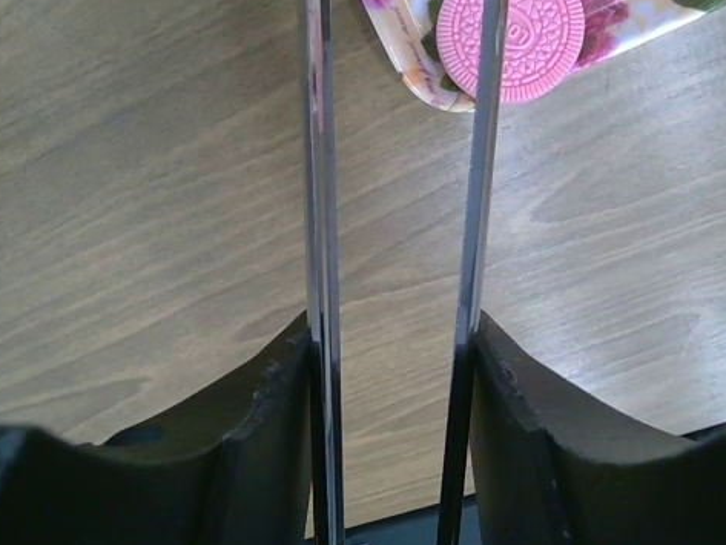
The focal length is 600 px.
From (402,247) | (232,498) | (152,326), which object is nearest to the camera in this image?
(232,498)

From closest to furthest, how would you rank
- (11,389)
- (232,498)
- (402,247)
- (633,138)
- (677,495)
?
(677,495) < (232,498) < (633,138) < (402,247) < (11,389)

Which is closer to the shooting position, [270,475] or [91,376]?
[270,475]

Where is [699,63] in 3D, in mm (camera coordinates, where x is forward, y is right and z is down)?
(195, 115, -71)

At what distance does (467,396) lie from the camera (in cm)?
12.7

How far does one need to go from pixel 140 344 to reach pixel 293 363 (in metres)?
0.184

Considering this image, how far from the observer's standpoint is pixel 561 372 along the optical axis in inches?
10.52

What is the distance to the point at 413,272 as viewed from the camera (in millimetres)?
244

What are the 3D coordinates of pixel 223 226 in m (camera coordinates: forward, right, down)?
(0.238, -0.054, -0.018)

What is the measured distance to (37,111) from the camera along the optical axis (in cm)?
21.8

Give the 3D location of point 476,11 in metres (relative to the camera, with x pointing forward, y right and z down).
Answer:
(0.177, 0.034, -0.079)

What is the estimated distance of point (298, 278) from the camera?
24.9 cm

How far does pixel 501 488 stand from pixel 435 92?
13.2 cm

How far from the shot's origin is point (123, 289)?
0.256 m

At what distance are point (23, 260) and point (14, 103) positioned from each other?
6.6 centimetres

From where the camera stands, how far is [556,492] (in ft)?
0.202

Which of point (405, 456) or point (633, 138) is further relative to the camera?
point (405, 456)

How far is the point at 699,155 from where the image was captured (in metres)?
0.211

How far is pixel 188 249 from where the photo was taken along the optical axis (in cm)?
24.4

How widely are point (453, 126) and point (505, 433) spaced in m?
0.144

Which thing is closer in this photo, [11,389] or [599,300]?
[599,300]

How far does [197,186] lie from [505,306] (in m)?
0.133

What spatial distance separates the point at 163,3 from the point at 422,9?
8.5 cm
